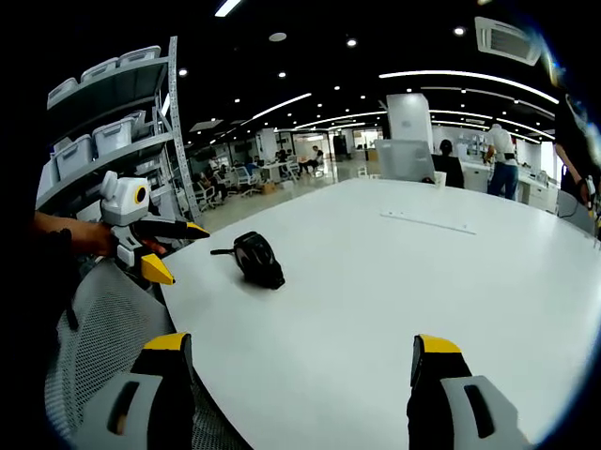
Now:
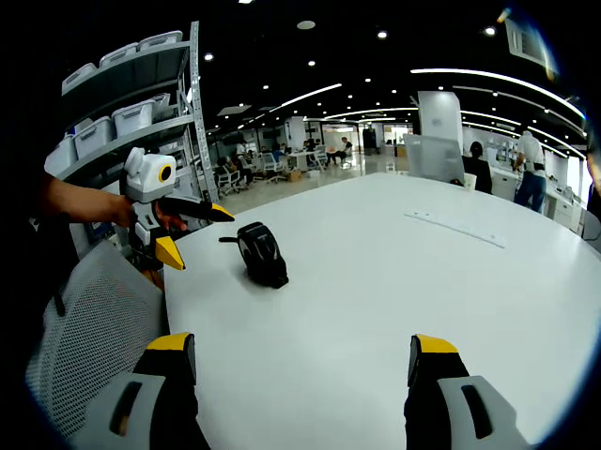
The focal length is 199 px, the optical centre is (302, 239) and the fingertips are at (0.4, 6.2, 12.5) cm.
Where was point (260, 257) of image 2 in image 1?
[259, 262]
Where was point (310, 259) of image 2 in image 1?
[301, 262]
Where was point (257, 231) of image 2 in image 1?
[253, 239]
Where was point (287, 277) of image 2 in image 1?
[283, 278]
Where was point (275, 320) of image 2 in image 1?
[274, 322]
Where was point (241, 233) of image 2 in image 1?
[238, 243]
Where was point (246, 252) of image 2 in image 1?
[244, 259]
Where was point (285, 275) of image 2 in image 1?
[282, 276]
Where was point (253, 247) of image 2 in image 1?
[251, 254]
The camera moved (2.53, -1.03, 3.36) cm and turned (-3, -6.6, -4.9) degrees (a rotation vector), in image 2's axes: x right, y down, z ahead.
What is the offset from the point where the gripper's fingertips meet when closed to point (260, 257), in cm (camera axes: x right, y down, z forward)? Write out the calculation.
Match in image 1: (259, 262)
Lens distortion: small
Without the rotation = (259, 262) rotated by (3, 6.6, 4.9) degrees = (281, 248)
Shift in x = 281 - 260 = 21 px
Pixels from centre = 281 - 302 = -21 px
Depth = (focal length * move right - pixels from centre * move ahead) / shift = (199 * 2.53 - (-21) * 3.36) / 21 = (503.47 - (-70.56)) / 21 = 574.03 / 21 = 27.3 cm
Right of the camera = (x - centre x) * depth / focal length = (260 - 302) * 27.3 / 199 = -5.8 cm
Down from the camera = (y - centre y) * depth / focal length = (257 - 239) * 27.3 / 199 = 2.5 cm
From the fingertips = (right, down, depth) - fingertips = (-5.8, 2.5, 27.3) - (0.4, 6.2, 12.5) = (-6.2, -3.7, 14.8) cm
Is that point where the fingertips would close? no
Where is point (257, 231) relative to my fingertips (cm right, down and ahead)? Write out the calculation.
Match in image 1: (253, 239)
Lens distortion: small
Without the rotation = (253, 239) rotated by (3, 6.6, 4.9) degrees = (277, 226)
Shift in x = 277 - 257 = 20 px
Pixels from centre = 277 - 302 = -25 px
Depth = (focal length * move right - pixels from centre * move ahead) / shift = (199 * 2.53 - (-25) * 3.36) / 20 = (503.47 - (-84)) / 20 = 587.47 / 20 = 29.4 cm
Right of the camera = (x - centre x) * depth / focal length = (257 - 302) * 29.4 / 199 = -6.6 cm
Down from the camera = (y - centre y) * depth / focal length = (231 - 239) * 29.4 / 199 = -1.2 cm
From the fingertips = (right, down, depth) - fingertips = (-6.6, -1.2, 29.4) - (0.4, 6.2, 12.5) = (-7.0, -7.4, 16.9) cm
Is that point where the fingertips would close? no
